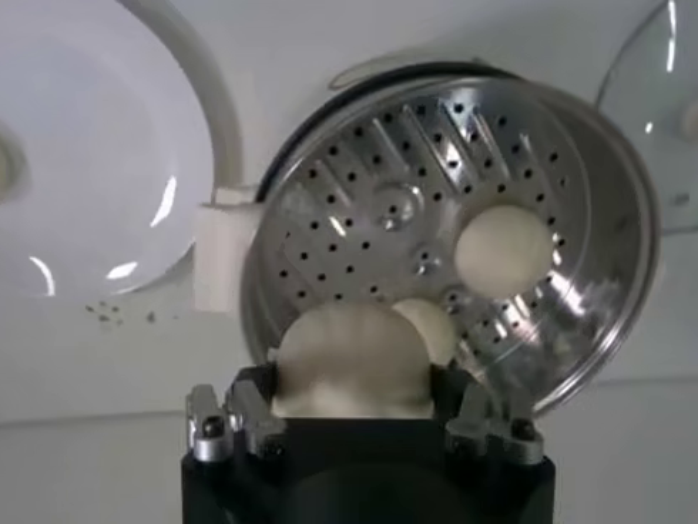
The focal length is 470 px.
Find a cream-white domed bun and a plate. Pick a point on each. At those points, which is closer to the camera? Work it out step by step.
Cream-white domed bun: pixel (503, 249), depth ≈ 35.6 cm
Plate: pixel (42, 67), depth ≈ 42.6 cm
Compare the depths: 35.6 < 42.6
Answer: cream-white domed bun
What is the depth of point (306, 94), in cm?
46.5
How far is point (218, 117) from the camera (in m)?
0.47
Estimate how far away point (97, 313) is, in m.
0.56
